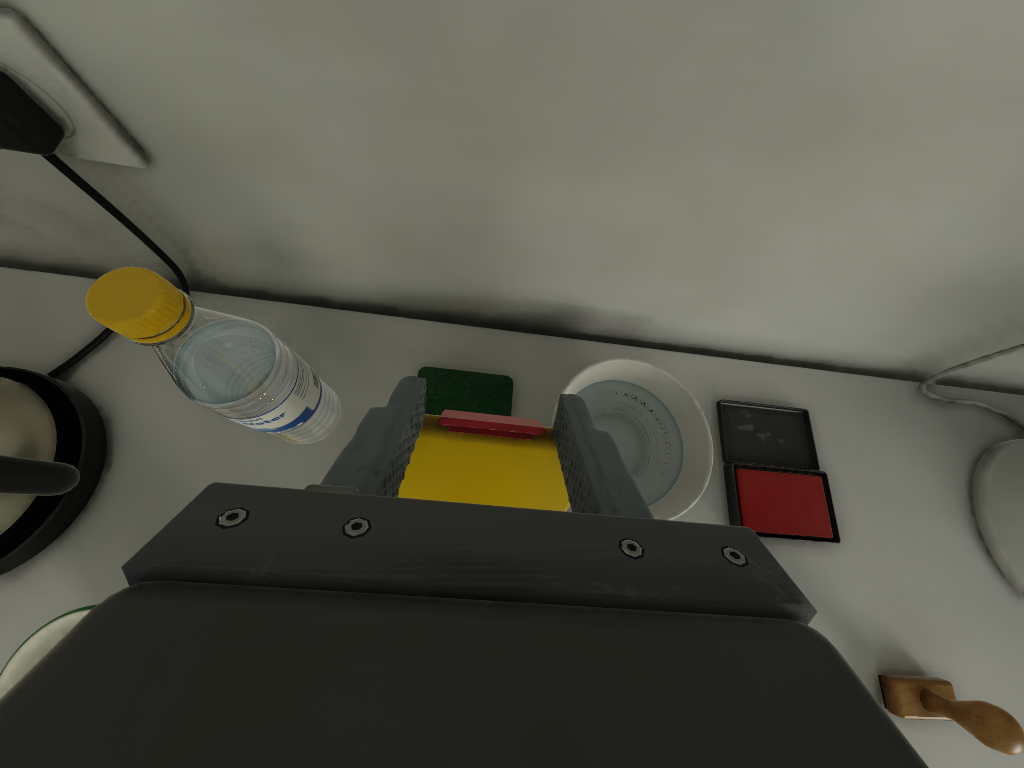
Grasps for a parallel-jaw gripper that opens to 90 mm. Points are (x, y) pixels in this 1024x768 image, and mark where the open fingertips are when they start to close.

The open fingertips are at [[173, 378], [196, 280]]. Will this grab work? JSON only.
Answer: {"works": true}

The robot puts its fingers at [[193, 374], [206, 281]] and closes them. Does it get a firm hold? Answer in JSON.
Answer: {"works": true}

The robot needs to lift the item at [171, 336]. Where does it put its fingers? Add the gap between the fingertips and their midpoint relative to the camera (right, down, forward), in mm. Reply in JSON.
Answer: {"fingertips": [[129, 366], [215, 288]], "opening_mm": 55, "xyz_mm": [-177, -30, 195]}

